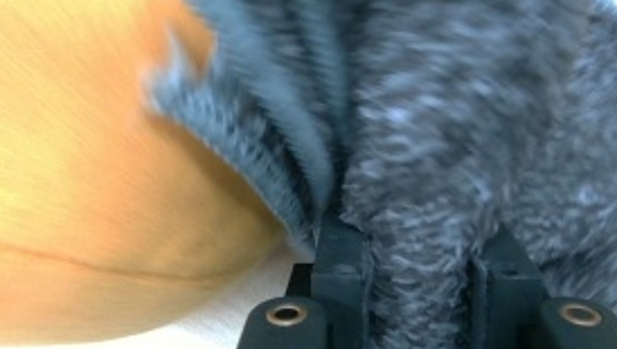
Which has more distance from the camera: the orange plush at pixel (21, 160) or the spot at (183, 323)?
The spot at (183, 323).
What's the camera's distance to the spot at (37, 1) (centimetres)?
Around 8.9 centimetres.
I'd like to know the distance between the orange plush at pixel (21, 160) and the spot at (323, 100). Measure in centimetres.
Around 5.3 centimetres.
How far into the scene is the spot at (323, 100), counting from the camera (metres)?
Around 0.084 metres.
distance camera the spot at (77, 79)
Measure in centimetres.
Around 9.2 centimetres.
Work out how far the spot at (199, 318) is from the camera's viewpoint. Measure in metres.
Around 0.125 metres.
